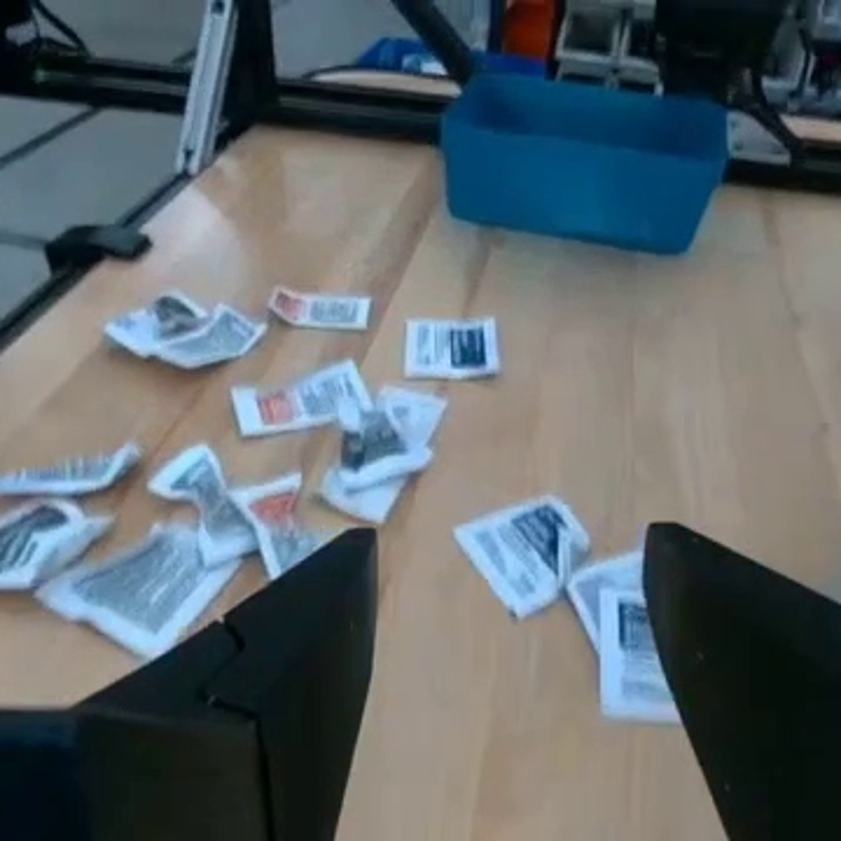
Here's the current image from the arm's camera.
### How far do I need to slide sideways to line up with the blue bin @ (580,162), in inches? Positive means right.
3.0

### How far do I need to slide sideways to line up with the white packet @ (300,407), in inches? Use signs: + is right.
-3.1

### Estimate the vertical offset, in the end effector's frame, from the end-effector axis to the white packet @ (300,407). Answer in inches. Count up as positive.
-2.7

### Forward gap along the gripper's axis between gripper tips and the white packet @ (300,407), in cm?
24.9

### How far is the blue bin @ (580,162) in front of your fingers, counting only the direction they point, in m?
0.404

